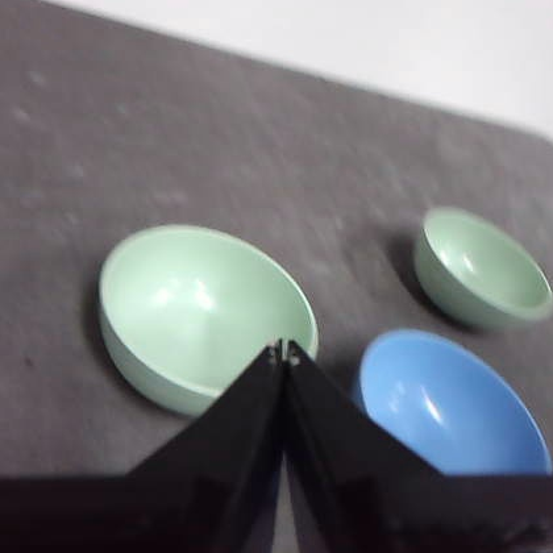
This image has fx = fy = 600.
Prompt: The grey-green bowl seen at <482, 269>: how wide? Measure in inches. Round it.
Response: That'd be about 5 in.

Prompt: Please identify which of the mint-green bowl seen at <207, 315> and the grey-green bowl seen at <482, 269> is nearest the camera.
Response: That would be the mint-green bowl.

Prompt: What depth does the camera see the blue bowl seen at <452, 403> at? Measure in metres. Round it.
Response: 0.43 m from the camera.

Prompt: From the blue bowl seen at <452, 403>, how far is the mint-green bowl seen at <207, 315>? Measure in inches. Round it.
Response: Looks like 7 in.

